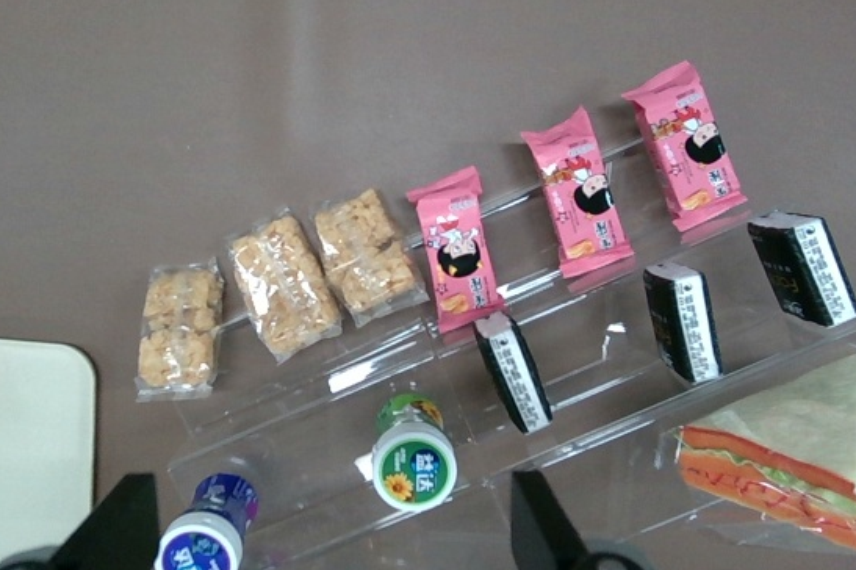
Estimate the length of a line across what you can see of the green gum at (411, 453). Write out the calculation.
True span ~ 5.4 cm
Edge pixels: (371, 453), (454, 453)
Span in the image = 454 - 371 = 83 px
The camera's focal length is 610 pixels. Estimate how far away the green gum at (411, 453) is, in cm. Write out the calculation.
Distance = focal length * true span / span in the image = 610 * 5.4 / 83 = 39.7 cm
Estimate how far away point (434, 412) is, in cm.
45.1
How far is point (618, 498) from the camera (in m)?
0.552
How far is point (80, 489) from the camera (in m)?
0.567
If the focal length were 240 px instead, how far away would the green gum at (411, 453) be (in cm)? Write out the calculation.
Distance = focal length * true span / span in the image = 240 * 5.4 / 83 = 15.6 cm
